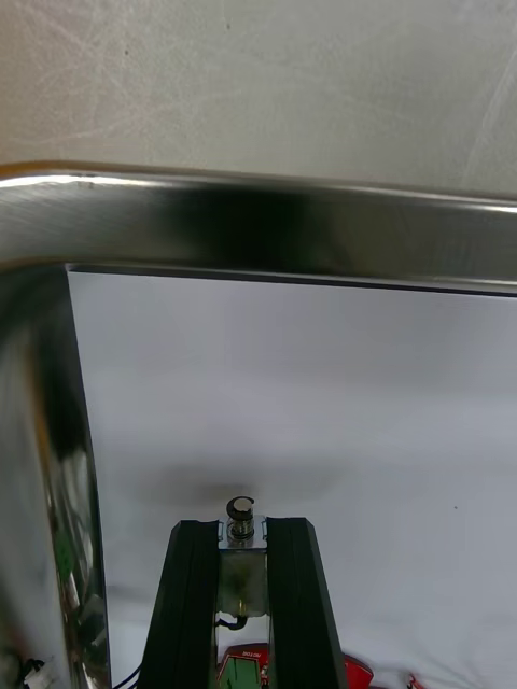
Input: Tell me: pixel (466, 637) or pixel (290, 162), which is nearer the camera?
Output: pixel (290, 162)
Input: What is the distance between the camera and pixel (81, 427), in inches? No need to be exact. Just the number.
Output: 4
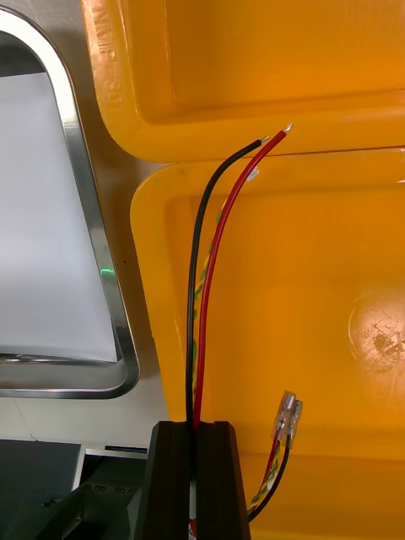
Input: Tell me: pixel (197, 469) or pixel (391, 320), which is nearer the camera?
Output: pixel (197, 469)
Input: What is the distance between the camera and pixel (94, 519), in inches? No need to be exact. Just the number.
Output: 21
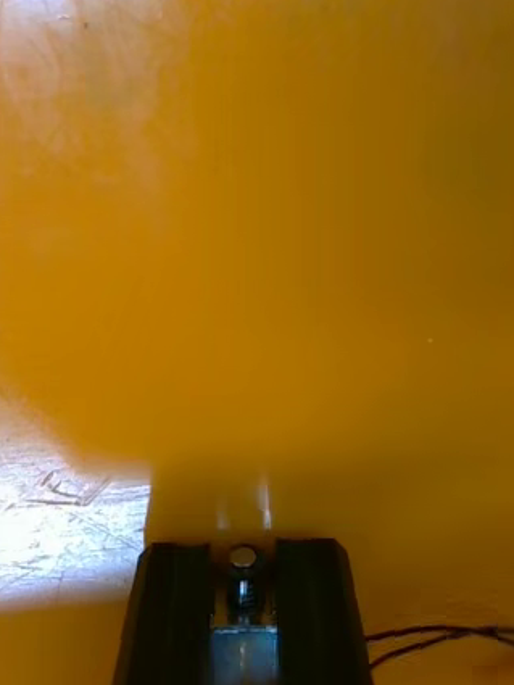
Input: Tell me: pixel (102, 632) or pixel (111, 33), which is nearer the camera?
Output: pixel (111, 33)
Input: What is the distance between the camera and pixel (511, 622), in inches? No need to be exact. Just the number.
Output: 4
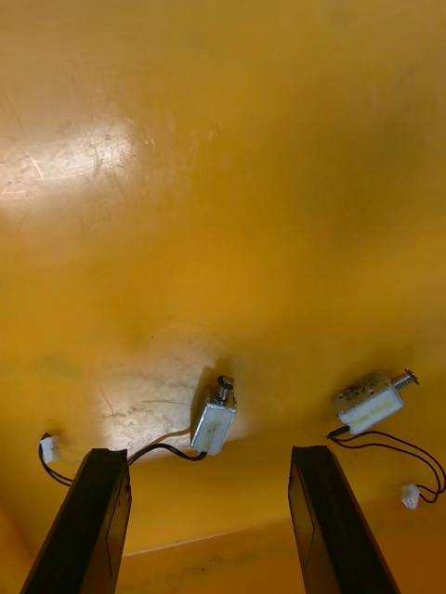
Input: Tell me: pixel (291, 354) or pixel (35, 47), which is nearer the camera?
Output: pixel (35, 47)
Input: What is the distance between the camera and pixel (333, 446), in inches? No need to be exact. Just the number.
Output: 5
